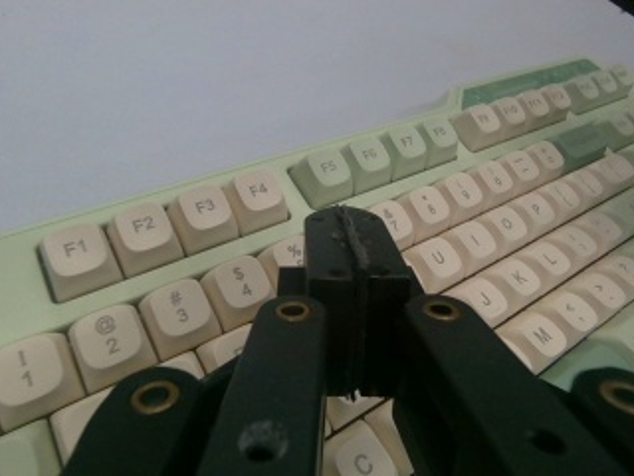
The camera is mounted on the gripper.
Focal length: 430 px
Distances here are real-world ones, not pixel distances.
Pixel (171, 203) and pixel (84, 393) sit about 2.3 inches from each other.
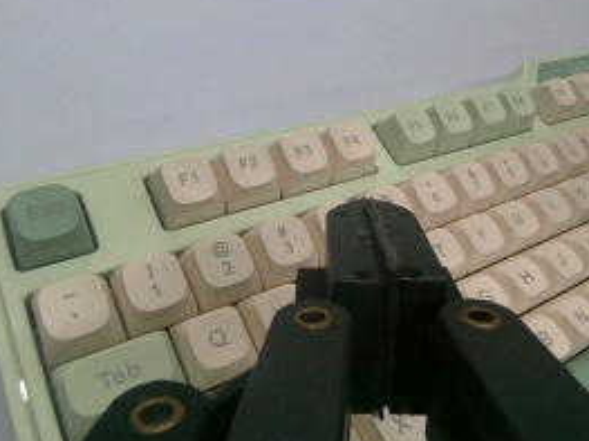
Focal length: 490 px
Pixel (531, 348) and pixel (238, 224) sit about 3.8 inches from each other.
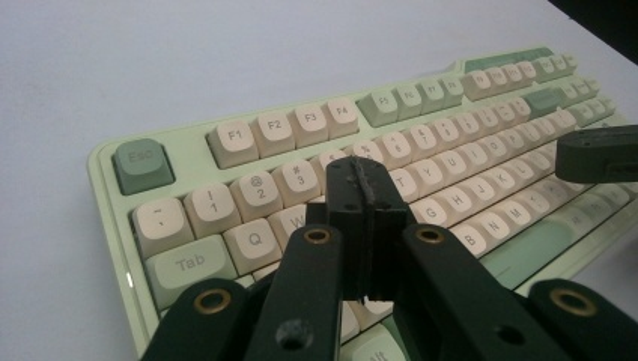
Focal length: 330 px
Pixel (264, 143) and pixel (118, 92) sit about 4.2 inches from each other.
